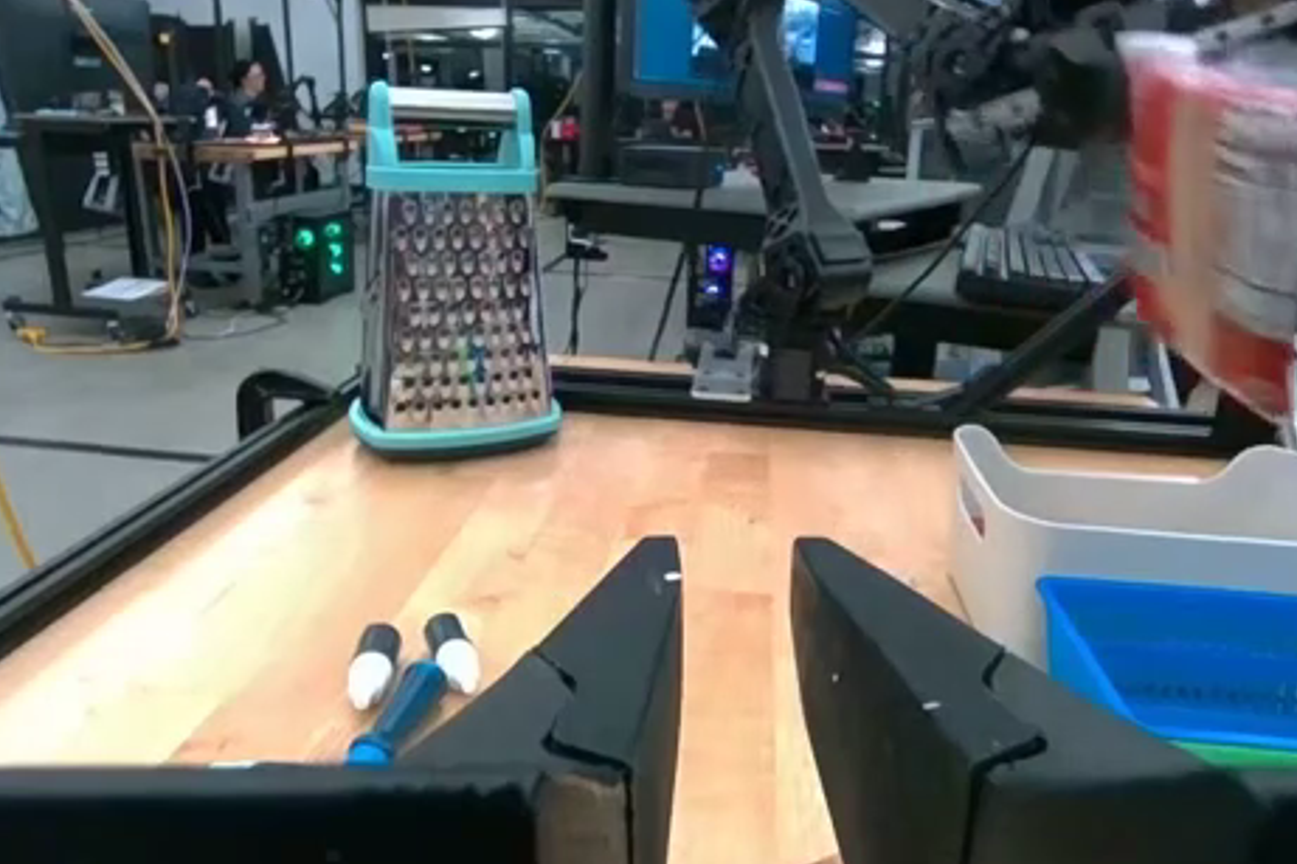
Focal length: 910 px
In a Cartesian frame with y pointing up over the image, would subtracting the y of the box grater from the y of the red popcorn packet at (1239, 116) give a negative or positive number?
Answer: Positive
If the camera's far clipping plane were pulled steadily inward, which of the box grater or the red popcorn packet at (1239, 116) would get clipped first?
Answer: The box grater
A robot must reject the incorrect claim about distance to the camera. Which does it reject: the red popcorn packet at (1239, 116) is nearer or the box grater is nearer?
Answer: The box grater is nearer
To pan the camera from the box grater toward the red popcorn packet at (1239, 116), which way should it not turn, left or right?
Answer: Left
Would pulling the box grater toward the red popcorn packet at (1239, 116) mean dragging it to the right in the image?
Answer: Yes
